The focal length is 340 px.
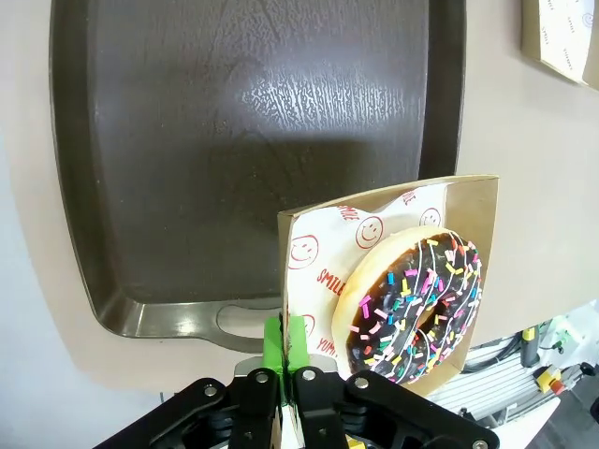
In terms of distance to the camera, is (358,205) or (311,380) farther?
(358,205)

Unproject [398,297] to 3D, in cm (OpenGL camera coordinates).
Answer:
(4.9, -3.1, -15.2)

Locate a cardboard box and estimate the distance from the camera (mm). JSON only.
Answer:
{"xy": [393, 210], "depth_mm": 165}

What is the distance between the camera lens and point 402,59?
0.226 m

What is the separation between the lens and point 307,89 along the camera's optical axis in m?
0.225

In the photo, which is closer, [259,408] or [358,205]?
[259,408]

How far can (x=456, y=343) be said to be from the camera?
183mm

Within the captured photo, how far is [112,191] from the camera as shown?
22.7 centimetres

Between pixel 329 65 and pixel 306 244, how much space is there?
14.3 cm

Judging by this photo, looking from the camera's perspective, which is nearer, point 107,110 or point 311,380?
point 311,380

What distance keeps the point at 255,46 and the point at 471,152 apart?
208 millimetres

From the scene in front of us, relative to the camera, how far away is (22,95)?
18.2 centimetres

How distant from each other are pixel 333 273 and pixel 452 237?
0.216 ft

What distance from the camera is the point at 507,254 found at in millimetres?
337

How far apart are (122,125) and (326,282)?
0.175 meters

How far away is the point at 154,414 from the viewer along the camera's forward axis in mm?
79

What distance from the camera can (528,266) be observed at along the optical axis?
35.5 cm

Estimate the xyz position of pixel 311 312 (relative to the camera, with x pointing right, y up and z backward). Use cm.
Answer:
(0.9, -4.0, -16.2)
